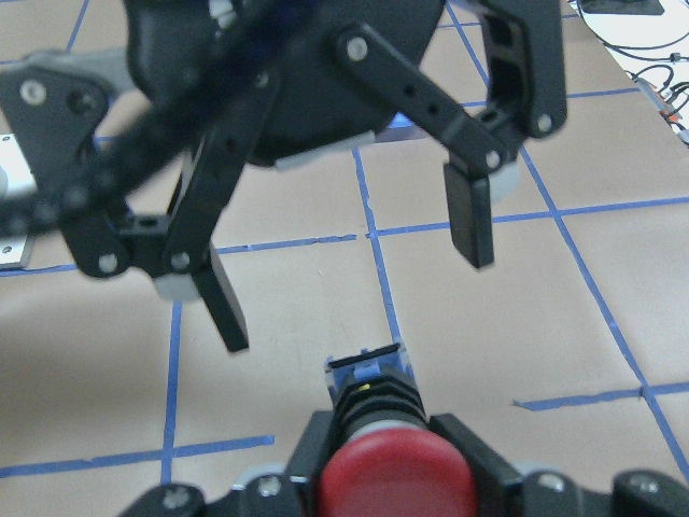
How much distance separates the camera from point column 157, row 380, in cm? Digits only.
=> 51.9
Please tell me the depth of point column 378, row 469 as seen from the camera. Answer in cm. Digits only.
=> 11.8
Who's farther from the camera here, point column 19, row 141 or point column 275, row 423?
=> point column 275, row 423
